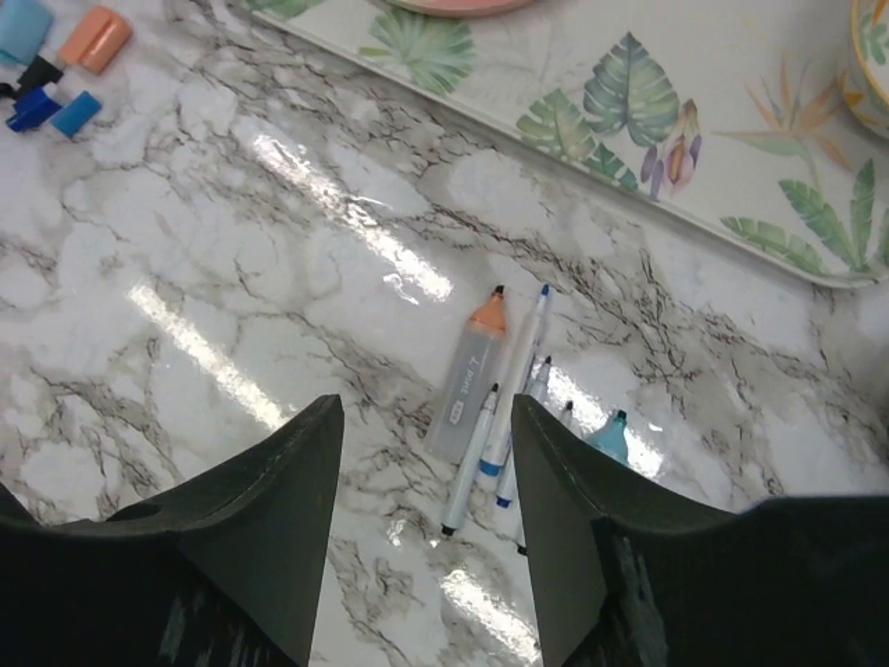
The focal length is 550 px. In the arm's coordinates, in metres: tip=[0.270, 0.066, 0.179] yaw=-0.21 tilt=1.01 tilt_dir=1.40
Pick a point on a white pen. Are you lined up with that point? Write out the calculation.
White pen: at (454, 510)
Where the gripper would land, going straight down: (455, 409)
Offset right in the image ≈ -0.001 m
Offset up in the image ≈ -0.056 m
Image right, in the arm's axes = (cos(yaw), sin(yaw)) = (cos(-0.21), sin(-0.21)) = (0.978, -0.208)
Image up, in the arm's axes = (-sin(yaw), cos(yaw)) = (0.208, 0.978)
Move = offset right · image right + offset up · image up = -0.001 · (0.978, -0.208) + (-0.056) · (0.208, 0.978) = (-0.013, -0.055) m
New position = tip + move = (0.270, 0.066) + (-0.013, -0.055) = (0.257, 0.011) m
Distance to move = √((-0.013)² + (-0.055)²) = 0.057 m
Lined up (within 0.02 m)? 0.057 ≥ 0.02, so no
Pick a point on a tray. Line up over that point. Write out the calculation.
Tray: at (699, 104)
Where the gripper would land, going straight down: (455, 409)
Offset right in the image ≈ 0.144 m
Offset up in the image ≈ 0.176 m
Image right, in the arm's axes = (cos(yaw), sin(yaw)) = (cos(-0.21), sin(-0.21)) = (0.978, -0.208)
Image up, in the arm's axes = (-sin(yaw), cos(yaw)) = (0.208, 0.978)
Move = offset right · image right + offset up · image up = 0.144 · (0.978, -0.208) + 0.176 · (0.208, 0.978) = (0.177, 0.142) m
New position = tip + move = (0.270, 0.066) + (0.177, 0.142) = (0.447, 0.208) m
Distance to move = √(0.177² + 0.142²) = 0.227 m
Already lined up (within 0.02 m)? 0.227 ≥ 0.02, so no
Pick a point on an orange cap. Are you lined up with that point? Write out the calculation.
Orange cap: at (103, 31)
Where the gripper would land, going straight down: (455, 409)
Offset right in the image ≈ -0.221 m
Offset up in the image ≈ 0.238 m
Image right, in the arm's axes = (cos(yaw), sin(yaw)) = (cos(-0.21), sin(-0.21)) = (0.978, -0.208)
Image up, in the arm's axes = (-sin(yaw), cos(yaw)) = (0.208, 0.978)
Move = offset right · image right + offset up · image up = -0.221 · (0.978, -0.208) + 0.238 · (0.208, 0.978) = (-0.167, 0.279) m
New position = tip + move = (0.270, 0.066) + (-0.167, 0.279) = (0.103, 0.345) m
Distance to move = √((-0.167)² + 0.279²) = 0.325 m
Lined up (within 0.02 m)? 0.325 ≥ 0.02, so no
